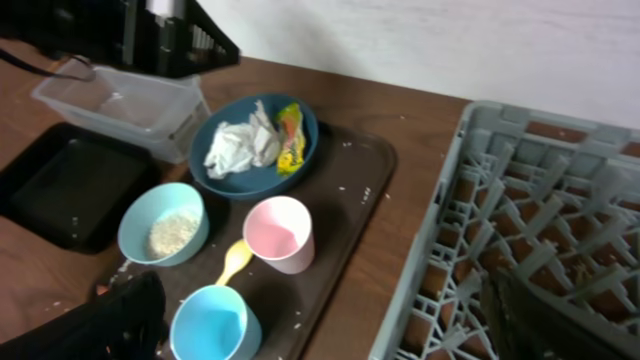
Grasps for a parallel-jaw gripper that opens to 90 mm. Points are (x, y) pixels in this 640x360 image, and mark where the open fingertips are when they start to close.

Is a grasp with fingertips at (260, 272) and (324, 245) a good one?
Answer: Yes

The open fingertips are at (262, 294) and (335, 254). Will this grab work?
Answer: No

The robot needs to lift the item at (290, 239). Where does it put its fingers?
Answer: [[255, 265], [319, 226]]

